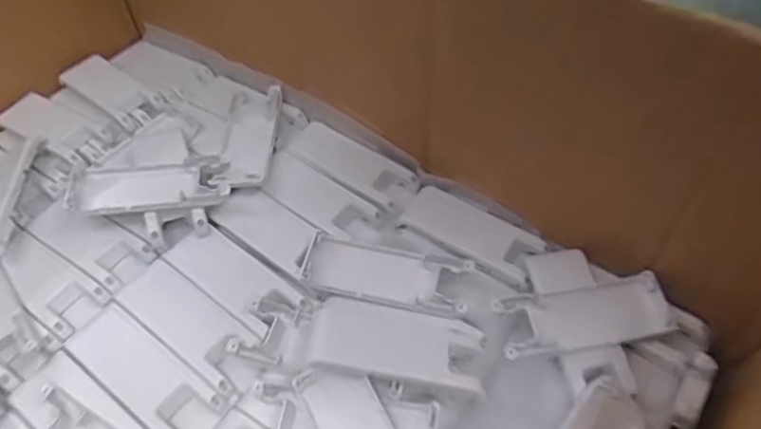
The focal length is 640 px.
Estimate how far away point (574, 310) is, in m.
0.376
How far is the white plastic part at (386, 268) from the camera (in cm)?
40.5
